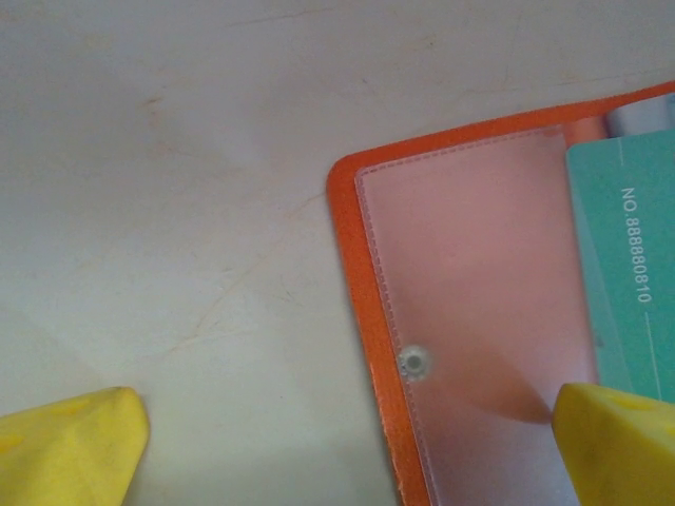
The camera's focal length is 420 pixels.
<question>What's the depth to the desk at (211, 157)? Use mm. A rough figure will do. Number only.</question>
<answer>100</answer>
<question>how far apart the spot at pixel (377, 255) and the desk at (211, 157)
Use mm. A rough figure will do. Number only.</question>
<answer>47</answer>
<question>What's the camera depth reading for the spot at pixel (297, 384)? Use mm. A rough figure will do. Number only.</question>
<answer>97</answer>
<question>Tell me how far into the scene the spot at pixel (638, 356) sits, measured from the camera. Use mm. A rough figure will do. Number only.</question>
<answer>101</answer>
